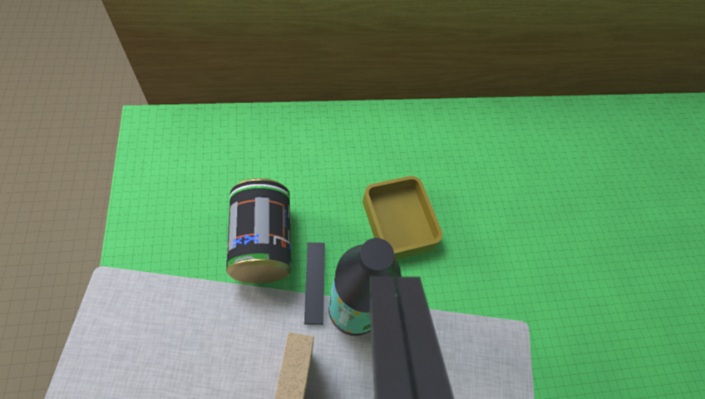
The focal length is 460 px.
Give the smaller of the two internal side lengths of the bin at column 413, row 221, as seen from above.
About 0.07 m.

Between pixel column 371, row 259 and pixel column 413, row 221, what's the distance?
About 0.24 m.

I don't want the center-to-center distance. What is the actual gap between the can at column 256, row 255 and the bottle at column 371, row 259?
About 0.05 m.

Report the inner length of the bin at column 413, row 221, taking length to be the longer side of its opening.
About 0.09 m.

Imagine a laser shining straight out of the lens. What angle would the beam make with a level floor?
About 62 deg.

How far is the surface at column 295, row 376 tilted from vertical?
About 90 deg.

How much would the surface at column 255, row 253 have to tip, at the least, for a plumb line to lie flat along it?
About 88 deg.

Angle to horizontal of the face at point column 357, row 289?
About 63 deg.

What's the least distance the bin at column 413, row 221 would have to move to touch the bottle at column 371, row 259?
About 0.04 m.

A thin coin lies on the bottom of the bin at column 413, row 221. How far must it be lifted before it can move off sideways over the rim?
About 0.02 m.

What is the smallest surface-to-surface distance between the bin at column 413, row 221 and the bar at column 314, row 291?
About 0.07 m.

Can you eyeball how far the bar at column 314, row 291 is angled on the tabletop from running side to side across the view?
About 90 deg.

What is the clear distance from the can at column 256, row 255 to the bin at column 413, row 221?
About 0.10 m.

